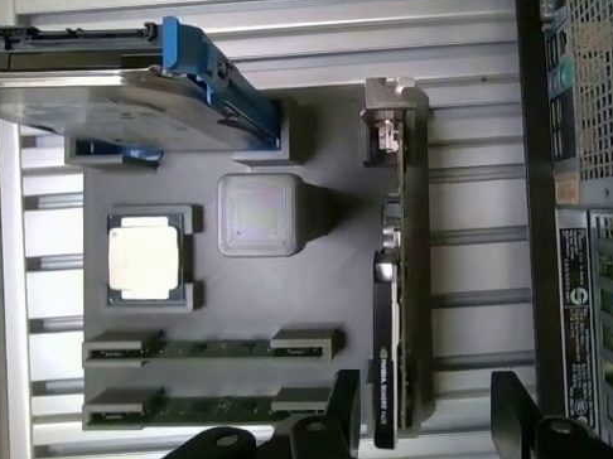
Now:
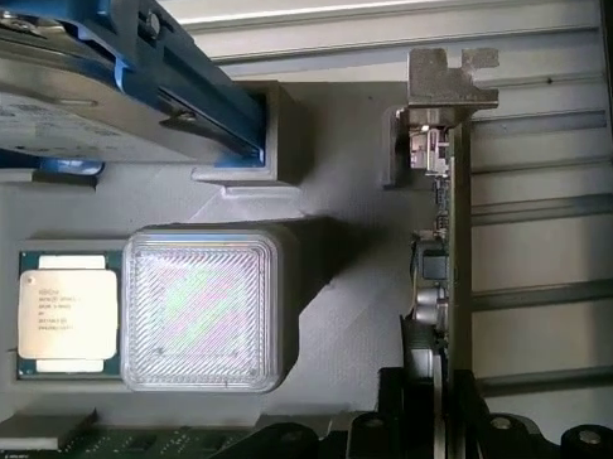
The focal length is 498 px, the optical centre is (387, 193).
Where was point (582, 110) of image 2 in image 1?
[505, 101]
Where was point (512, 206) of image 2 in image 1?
[453, 170]
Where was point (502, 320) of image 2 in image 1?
[443, 253]
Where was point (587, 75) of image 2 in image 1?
[510, 75]
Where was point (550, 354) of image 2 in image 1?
[478, 279]
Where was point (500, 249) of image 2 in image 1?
[443, 201]
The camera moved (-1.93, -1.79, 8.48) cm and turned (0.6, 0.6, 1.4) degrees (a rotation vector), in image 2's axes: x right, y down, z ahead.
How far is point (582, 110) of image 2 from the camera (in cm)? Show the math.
In image 1: (505, 101)
Lens distortion: small
Without the rotation = (505, 101) rotated by (-0.6, -0.6, -1.4) degrees = (497, 104)
Parallax in x = 497 − 582 = -85 px
Pixels from centre = 497 − 387 = 110 px
Depth = (focal length × move right − pixels from centre × move ahead) ÷ parallax = (498 × (-1.93) − 110 × 8.48) ÷ (-85) = (-961.14 − 932.8) ÷ (-85) = -1893.94 ÷ (-85) = 22.3 cm
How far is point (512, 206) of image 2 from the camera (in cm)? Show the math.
In image 1: (453, 170)
Lens distortion: small
Without the rotation = (453, 170) rotated by (-0.6, -0.6, -1.4) degrees = (447, 174)
Parallax in x = 447 − 512 = -65 px
Pixels from centre = 447 − 387 = 60 px
Depth = (focal length × move right − pixels from centre × move ahead) ÷ parallax = (498 × (-1.93) − 60 × 8.48) ÷ (-65) = (-961.14 − 508.8) ÷ (-65) = -1469.94 ÷ (-65) = 22.6 cm
